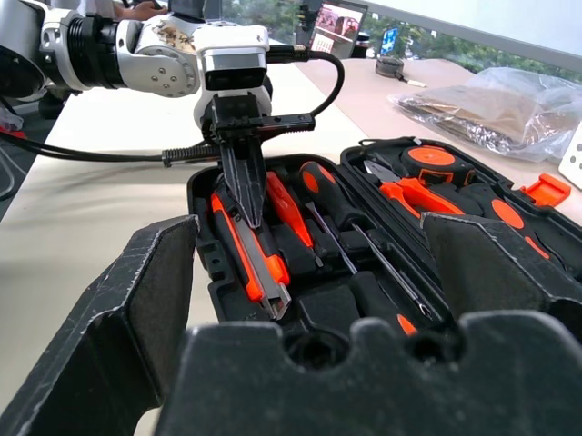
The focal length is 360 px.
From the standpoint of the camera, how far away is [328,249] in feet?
0.858

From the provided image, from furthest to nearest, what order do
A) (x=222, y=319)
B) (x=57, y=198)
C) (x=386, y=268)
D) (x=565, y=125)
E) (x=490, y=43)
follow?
(x=490, y=43)
(x=565, y=125)
(x=57, y=198)
(x=386, y=268)
(x=222, y=319)

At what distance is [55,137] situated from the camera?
1.362 feet

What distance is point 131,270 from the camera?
0.211 feet

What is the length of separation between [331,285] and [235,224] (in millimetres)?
83

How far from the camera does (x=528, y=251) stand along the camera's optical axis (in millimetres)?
67

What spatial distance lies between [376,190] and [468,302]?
0.240m

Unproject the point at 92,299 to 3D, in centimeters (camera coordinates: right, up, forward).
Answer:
(-3.2, -1.4, 5.9)

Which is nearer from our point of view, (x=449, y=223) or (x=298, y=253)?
(x=449, y=223)

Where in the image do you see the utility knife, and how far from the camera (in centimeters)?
[264,267], 24.3 centimeters

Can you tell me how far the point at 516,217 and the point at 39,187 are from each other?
42.3 centimetres

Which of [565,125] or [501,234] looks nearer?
[501,234]

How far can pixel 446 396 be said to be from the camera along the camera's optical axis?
41mm

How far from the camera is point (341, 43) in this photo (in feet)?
3.765

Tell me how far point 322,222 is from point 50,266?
207 millimetres

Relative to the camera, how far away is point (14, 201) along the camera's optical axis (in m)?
0.315

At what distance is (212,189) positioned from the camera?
315mm

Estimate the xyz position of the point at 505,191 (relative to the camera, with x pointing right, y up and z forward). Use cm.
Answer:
(19.6, 2.3, 32.1)
